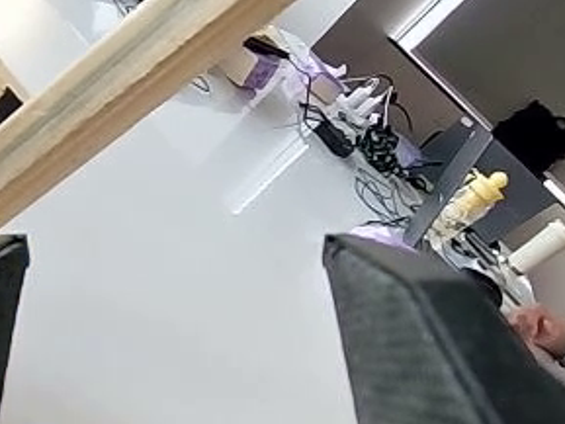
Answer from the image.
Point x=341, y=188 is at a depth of 103.4cm.
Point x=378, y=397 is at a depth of 8.4cm.
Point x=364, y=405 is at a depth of 9.0cm.
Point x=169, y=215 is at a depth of 51.2cm.
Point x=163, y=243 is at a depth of 47.4cm.
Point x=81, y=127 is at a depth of 16.9cm.
